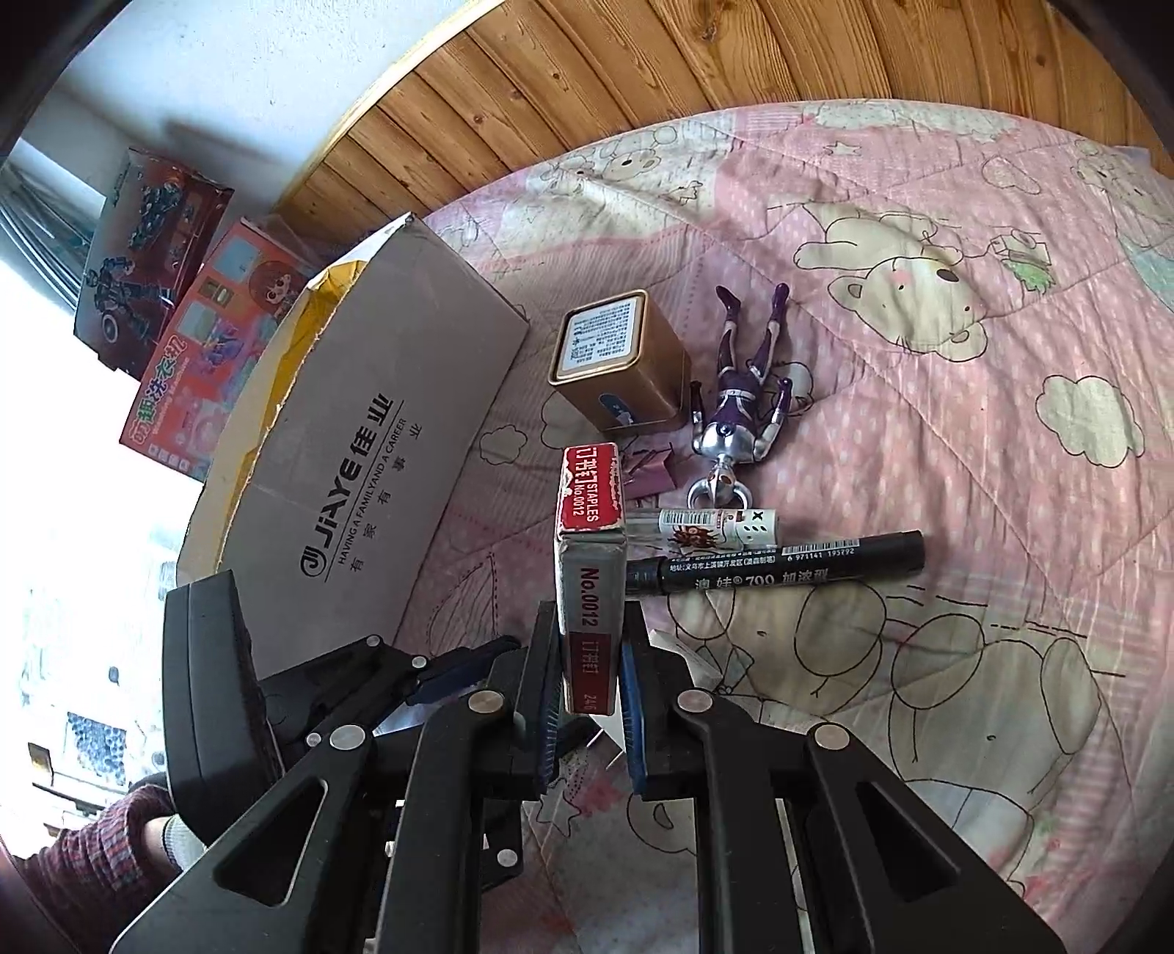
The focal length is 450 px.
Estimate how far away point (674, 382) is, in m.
0.20
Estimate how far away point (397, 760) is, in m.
0.06
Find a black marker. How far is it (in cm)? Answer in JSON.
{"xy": [890, 555], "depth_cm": 12.8}
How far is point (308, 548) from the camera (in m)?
0.20
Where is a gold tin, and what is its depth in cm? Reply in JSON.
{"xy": [621, 362], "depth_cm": 17.5}
